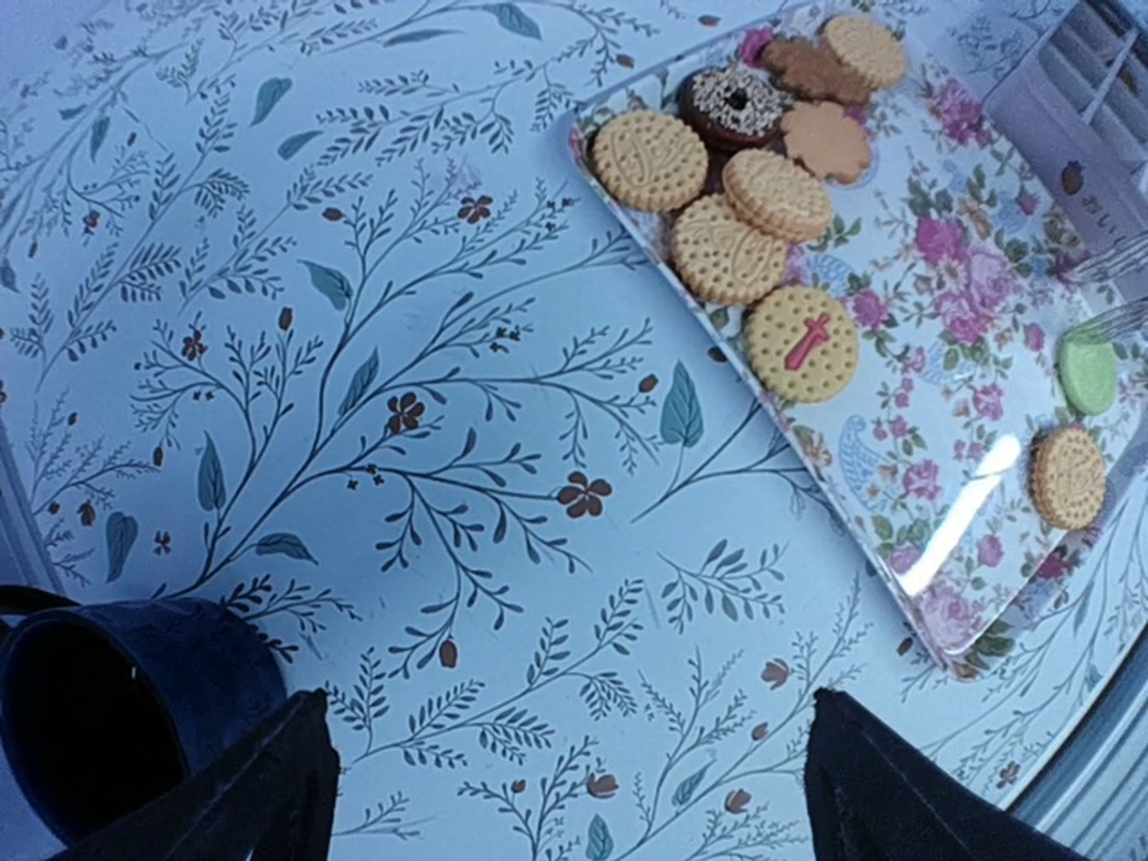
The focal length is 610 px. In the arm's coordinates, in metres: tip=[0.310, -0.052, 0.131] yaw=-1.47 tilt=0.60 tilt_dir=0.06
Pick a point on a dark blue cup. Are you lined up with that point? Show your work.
Dark blue cup: at (140, 721)
Spot straight below the gripper: (564, 613)
Error right in the picture ≈ -0.159 m
Error up in the picture ≈ -0.046 m
Picture right, in the arm's axes = (cos(yaw), sin(yaw)) = (cos(-1.47), sin(-1.47)) = (0.101, -0.995)
Picture up, in the arm's axes = (-sin(yaw), cos(yaw)) = (0.995, 0.101)
Move = error right * picture right + error up * picture up = -0.159 * (0.101, -0.995) + (-0.046) * (0.995, 0.101) = (-0.062, 0.154) m
New position = tip + move = (0.310, -0.052) + (-0.062, 0.154) = (0.248, 0.102) m
Distance to move = sqrt((-0.062)^2 + 0.154^2) = 0.166 m
Lined up (within 0.02 m)? 0.166 >= 0.02, so no
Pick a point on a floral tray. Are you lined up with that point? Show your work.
Floral tray: at (946, 250)
Spot straight below the gripper: (564, 613)
Error right in the picture ≈ 0.180 m
Error up in the picture ≈ 0.153 m
Picture right, in the arm's axes = (cos(yaw), sin(yaw)) = (cos(-1.47), sin(-1.47)) = (0.101, -0.995)
Picture up, in the arm's axes = (-sin(yaw), cos(yaw)) = (0.995, 0.101)
Move = error right * picture right + error up * picture up = 0.180 * (0.101, -0.995) + 0.153 * (0.995, 0.101) = (0.170, -0.164) m
New position = tip + move = (0.310, -0.052) + (0.170, -0.164) = (0.480, -0.216) m
Distance to move = sqrt(0.170^2 + (-0.164)^2) = 0.236 m
Lined up (within 0.02 m)? 0.236 >= 0.02, so no
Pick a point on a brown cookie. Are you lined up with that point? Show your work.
Brown cookie: at (827, 139)
Spot straight below the gripper: (564, 613)
Error right in the picture ≈ 0.117 m
Error up in the picture ≈ 0.196 m
Picture right, in the arm's axes = (cos(yaw), sin(yaw)) = (cos(-1.47), sin(-1.47)) = (0.101, -0.995)
Picture up, in the arm's axes = (-sin(yaw), cos(yaw)) = (0.995, 0.101)
Move = error right * picture right + error up * picture up = 0.117 * (0.101, -0.995) + 0.196 * (0.995, 0.101) = (0.207, -0.097) m
New position = tip + move = (0.310, -0.052) + (0.207, -0.097) = (0.517, -0.149) m
Distance to move = sqrt(0.207^2 + (-0.097)^2) = 0.229 m
Lined up (within 0.02 m)? 0.229 >= 0.02, so no
